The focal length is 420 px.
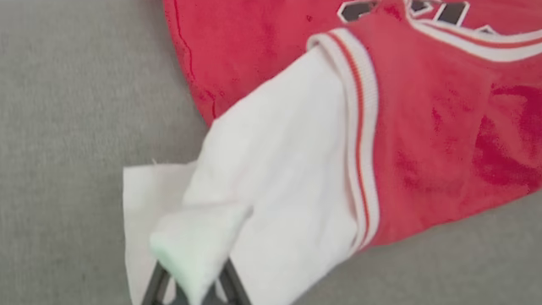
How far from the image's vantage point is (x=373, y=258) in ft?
0.723

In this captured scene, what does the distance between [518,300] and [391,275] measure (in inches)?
2.69

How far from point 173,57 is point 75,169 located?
0.344 feet

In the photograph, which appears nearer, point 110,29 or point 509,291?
point 509,291

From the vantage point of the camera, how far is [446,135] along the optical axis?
0.786 ft

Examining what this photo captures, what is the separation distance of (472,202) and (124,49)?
23.1cm

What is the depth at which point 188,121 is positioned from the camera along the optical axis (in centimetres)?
24.5

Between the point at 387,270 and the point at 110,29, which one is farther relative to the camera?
the point at 110,29

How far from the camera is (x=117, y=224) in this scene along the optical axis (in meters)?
0.198

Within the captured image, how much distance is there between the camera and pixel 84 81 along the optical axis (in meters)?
0.248

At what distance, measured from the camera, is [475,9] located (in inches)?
13.73

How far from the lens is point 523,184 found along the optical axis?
26.4cm

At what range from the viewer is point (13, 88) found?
23.4 centimetres

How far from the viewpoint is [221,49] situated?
0.267 m

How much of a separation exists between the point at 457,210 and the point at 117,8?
257 mm

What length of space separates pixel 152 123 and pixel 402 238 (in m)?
0.151

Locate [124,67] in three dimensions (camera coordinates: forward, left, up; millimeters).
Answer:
(262, 94, 56)

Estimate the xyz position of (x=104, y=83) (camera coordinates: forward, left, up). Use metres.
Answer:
(0.251, 0.104, 0.044)

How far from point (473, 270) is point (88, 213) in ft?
0.661

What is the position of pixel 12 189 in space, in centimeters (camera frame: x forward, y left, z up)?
(19.5, 13.3, -1.9)
